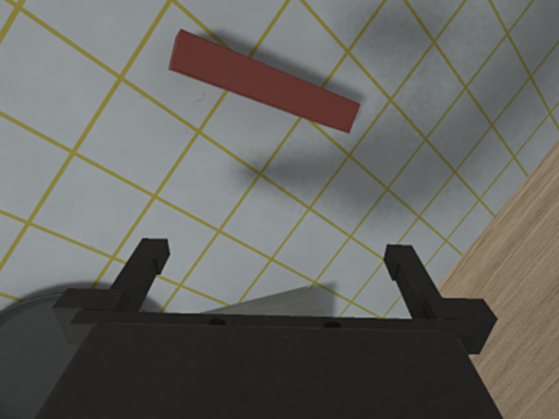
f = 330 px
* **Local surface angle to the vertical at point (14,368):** 90°
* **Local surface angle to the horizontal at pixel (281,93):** 0°
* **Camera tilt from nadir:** 30°
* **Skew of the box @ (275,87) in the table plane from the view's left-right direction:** 20°
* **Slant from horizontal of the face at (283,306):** 90°
